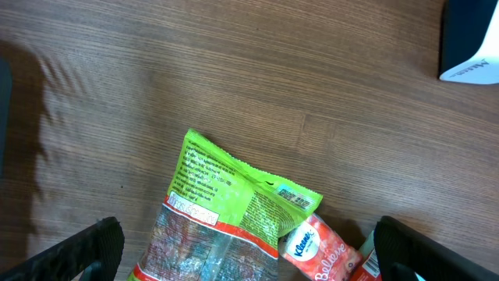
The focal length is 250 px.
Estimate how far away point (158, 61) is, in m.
0.25
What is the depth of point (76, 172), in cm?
23.9
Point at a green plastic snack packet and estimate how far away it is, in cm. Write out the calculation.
Pixel: (235, 206)
Edge pixels: (162, 206), (276, 264)
Size in the image = √((276 - 162)² + (264 - 206)²) = 128 px
Real size ≈ 11.5 cm
Distance = focal length × real size / size in the image = 250 × 11.5 / 128 = 22.5 cm
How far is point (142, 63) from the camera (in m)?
0.25
